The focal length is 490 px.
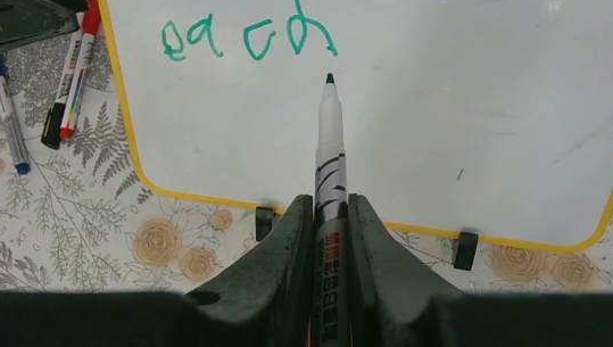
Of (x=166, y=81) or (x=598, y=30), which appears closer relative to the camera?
(x=598, y=30)

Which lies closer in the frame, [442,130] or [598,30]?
[598,30]

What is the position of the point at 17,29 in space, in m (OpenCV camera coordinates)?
(-0.173, -0.087, 0.299)

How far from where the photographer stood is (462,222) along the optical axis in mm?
349

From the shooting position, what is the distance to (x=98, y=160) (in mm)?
443

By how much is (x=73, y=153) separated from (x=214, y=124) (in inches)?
6.71

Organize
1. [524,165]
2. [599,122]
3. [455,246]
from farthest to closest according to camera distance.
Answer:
[455,246]
[524,165]
[599,122]

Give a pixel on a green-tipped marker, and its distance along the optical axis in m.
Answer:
(330, 140), 0.158 m

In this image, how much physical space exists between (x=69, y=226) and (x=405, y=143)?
29.6cm

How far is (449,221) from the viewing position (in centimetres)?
35.2

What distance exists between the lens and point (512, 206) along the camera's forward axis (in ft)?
1.074

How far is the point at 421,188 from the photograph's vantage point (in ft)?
1.122

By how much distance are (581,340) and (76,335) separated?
33 mm

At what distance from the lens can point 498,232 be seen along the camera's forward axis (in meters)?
0.344

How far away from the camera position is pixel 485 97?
28.8 cm

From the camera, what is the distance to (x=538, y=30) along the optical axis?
0.847 ft

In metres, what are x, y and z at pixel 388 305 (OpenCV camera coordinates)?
(0.012, 0.019, 0.070)

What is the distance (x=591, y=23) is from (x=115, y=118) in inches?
15.04
